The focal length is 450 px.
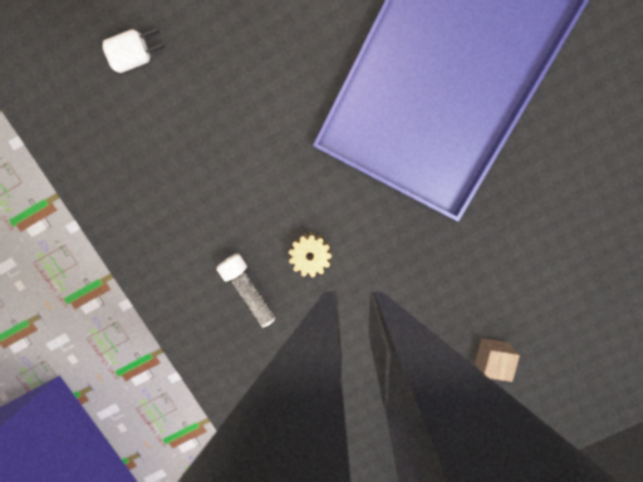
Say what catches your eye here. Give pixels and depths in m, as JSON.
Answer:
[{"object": "bolt", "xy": [245, 288], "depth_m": 0.427}, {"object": "gear", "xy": [307, 259], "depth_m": 0.420}, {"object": "tray", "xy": [443, 92], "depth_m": 0.400}, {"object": "plug", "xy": [128, 49], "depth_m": 0.383}, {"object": "block", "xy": [496, 359], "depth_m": 0.428}]

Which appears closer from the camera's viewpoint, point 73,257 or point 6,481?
point 6,481

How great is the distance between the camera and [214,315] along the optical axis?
0.453 m

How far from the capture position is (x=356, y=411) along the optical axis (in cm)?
47.3

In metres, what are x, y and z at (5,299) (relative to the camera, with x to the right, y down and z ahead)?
(-0.999, 0.185, 1.429)

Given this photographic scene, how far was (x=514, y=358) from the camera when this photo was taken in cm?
42.7

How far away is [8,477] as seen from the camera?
116.4cm

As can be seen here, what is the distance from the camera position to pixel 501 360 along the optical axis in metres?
0.428

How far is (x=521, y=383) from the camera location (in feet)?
1.518

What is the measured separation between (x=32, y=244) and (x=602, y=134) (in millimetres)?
1509

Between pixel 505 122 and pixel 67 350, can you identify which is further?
pixel 67 350

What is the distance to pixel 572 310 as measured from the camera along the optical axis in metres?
0.445

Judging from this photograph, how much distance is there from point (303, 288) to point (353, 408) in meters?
0.142

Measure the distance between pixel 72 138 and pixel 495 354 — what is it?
0.443 meters

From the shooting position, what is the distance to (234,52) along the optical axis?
1.308 feet

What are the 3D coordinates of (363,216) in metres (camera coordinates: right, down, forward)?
(0.040, -0.023, 0.428)

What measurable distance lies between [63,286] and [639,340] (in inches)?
58.44

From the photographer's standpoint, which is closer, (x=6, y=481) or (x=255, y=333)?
(x=255, y=333)
